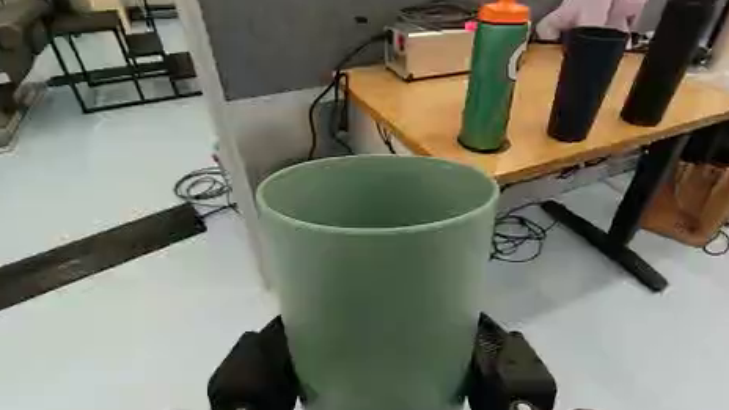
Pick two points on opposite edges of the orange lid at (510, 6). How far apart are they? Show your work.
Real span ≈ 6.0 cm
Endpoints: (481, 6), (527, 6)
Span in the image = 527 - 481 = 46 px
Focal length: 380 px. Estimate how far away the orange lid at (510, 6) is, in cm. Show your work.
Distance = focal length × real span / span in the image = 380 × 6.0 / 46 = 49.6 cm
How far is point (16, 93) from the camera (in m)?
2.683
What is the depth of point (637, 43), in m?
1.072
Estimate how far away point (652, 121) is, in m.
0.687
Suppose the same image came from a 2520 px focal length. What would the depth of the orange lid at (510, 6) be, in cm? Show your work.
Distance = focal length × real span / span in the image = 2520 × 6.0 / 46 = 328.7 cm
